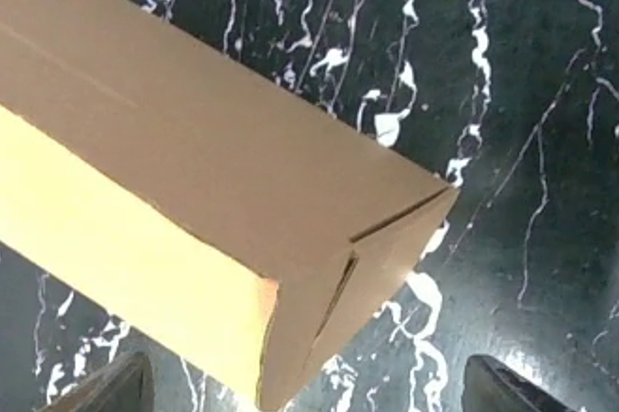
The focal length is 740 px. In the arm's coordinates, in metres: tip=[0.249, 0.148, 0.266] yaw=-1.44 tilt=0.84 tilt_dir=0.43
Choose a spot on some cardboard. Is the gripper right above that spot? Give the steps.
Cardboard: at (183, 190)
Where the gripper would land: (461, 274)
Error right in the image ≈ -0.056 m
Error up in the image ≈ 0.039 m
Image right, in the arm's axes = (cos(yaw), sin(yaw)) = (cos(-1.44), sin(-1.44)) = (0.130, -0.991)
Image up, in the arm's axes = (-sin(yaw), cos(yaw)) = (0.991, 0.130)
Move = error right × image right + error up × image up = -0.056 × (0.130, -0.991) + 0.039 × (0.991, 0.130) = (0.031, 0.061) m
New position = tip + move = (0.249, 0.148) + (0.031, 0.061) = (0.280, 0.209) m
Length of the move = √(0.031² + 0.061²) = 0.068 m
Lined up (within 0.02 m)? 0.068 ≥ 0.02, so no
